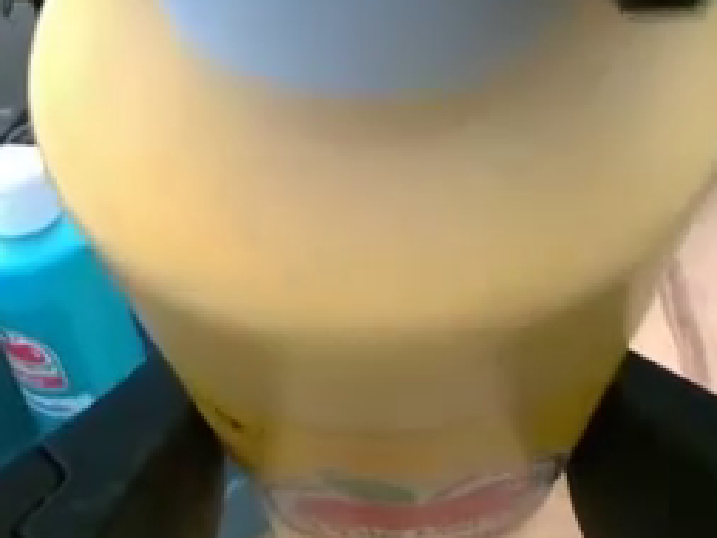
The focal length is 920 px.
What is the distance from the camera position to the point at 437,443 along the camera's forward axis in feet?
0.229

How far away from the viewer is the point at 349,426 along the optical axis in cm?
6.7

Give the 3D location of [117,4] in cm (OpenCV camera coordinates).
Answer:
(-1.6, -1.7, 5.8)

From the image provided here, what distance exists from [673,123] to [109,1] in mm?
36

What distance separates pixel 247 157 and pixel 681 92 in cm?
2.6

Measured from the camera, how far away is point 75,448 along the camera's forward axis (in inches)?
2.96

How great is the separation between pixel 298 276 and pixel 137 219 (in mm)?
11

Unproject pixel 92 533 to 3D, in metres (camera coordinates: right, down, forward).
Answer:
(-0.018, 0.018, 0.063)

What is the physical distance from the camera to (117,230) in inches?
2.23

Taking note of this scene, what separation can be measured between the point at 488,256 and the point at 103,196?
0.024 metres

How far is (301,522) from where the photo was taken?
95mm

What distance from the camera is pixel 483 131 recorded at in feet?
0.174

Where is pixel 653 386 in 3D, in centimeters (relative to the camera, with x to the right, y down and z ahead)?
(2.8, 1.1, 8.8)

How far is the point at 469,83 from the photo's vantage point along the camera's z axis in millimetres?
52

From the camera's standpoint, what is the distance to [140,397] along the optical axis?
86 mm

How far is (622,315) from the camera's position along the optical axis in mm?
62
